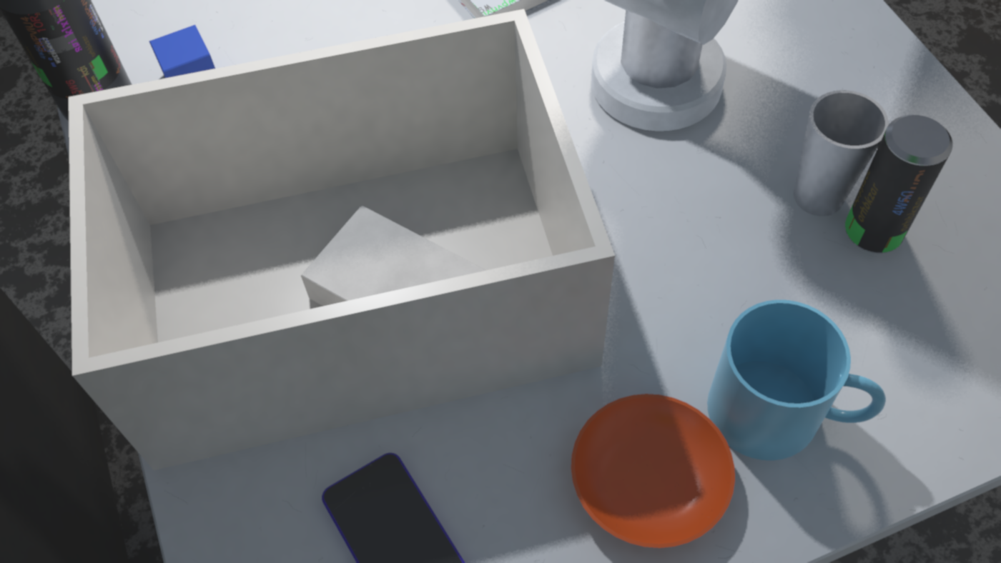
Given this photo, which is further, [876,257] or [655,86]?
[655,86]

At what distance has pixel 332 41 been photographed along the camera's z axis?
1.074 meters

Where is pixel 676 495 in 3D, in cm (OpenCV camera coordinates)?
(13.8, 16.8, 78.9)

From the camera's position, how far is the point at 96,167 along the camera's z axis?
804 millimetres

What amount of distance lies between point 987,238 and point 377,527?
23.69 inches

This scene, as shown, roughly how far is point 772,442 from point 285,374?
0.375m

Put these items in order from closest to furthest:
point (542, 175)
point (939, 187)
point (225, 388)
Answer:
1. point (225, 388)
2. point (542, 175)
3. point (939, 187)

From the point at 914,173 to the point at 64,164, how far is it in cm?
188.3

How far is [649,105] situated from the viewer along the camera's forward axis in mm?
966

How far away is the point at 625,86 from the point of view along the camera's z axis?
980 mm

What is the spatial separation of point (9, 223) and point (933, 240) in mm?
1851

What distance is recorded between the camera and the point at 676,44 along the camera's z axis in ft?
3.051

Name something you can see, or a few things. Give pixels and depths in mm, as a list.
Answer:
- mug (786, 371): 844 mm
- bowl (653, 470): 801 mm

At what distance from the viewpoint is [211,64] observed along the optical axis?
1.012 metres

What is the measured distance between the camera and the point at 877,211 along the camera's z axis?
861 mm

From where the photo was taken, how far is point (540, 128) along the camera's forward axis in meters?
0.835

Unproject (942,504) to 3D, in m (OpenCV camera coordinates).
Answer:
(0.345, 0.175, 0.784)

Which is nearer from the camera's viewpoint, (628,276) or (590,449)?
(590,449)
